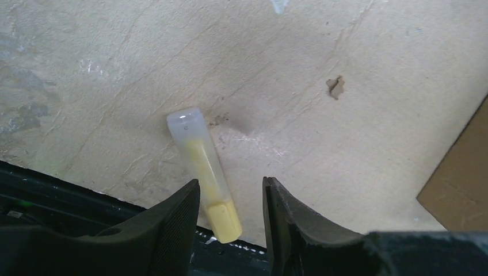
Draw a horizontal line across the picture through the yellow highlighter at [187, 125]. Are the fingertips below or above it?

In the picture, the fingertips are below the yellow highlighter at [187, 125].

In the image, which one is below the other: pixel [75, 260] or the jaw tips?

In the image, pixel [75, 260] is below the jaw tips.

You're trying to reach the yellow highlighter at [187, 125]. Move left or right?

I'd say left.

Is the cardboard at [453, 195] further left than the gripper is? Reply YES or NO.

NO

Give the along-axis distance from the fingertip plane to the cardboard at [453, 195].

Something like 2.1 cm.

